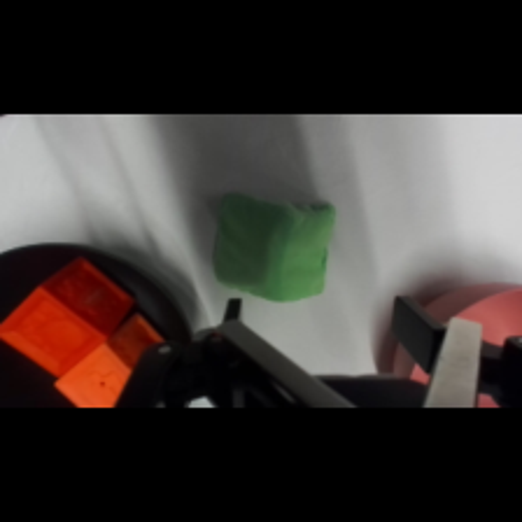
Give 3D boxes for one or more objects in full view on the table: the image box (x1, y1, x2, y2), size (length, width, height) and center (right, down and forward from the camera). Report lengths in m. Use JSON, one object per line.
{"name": "green bean bag", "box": [214, 193, 336, 303], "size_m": [0.094, 0.075, 0.045], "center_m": [0.012, -0.010, 0.227]}

